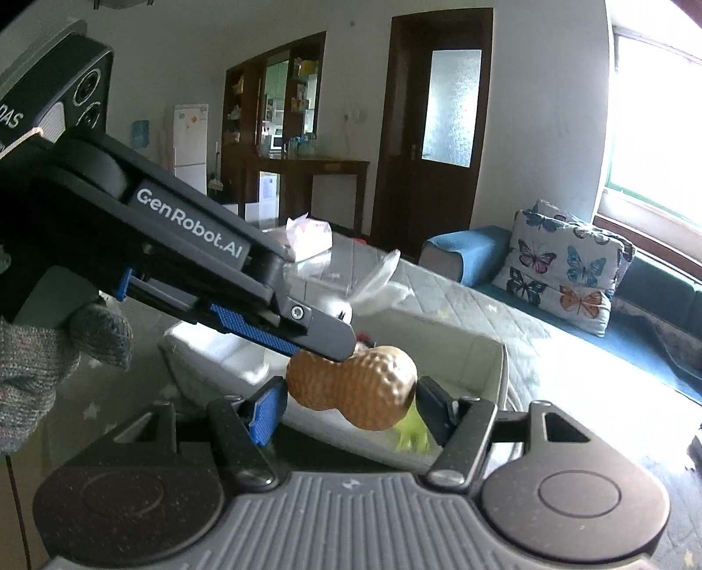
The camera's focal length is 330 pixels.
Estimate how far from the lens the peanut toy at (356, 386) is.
I'd say 12.7 centimeters.

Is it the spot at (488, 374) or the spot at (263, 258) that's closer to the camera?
The spot at (263, 258), by the look of it.

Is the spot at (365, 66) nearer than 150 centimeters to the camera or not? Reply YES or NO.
NO

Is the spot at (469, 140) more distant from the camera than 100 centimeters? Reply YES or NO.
YES

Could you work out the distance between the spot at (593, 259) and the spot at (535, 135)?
84.0 centimeters or so.

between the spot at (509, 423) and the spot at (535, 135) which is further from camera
the spot at (535, 135)

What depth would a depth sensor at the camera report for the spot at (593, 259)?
118.0 centimeters.

